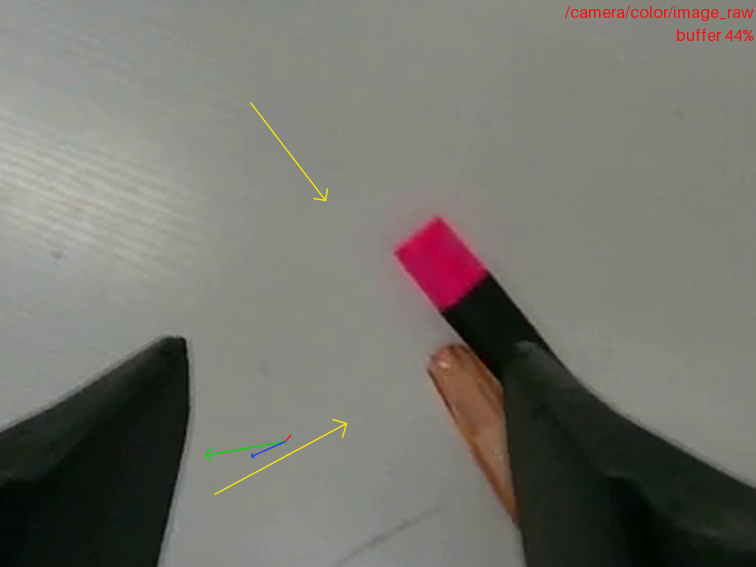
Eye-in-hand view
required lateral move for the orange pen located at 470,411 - Right.
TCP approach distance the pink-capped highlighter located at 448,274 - 5 in.
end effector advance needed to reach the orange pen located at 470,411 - 4 in.
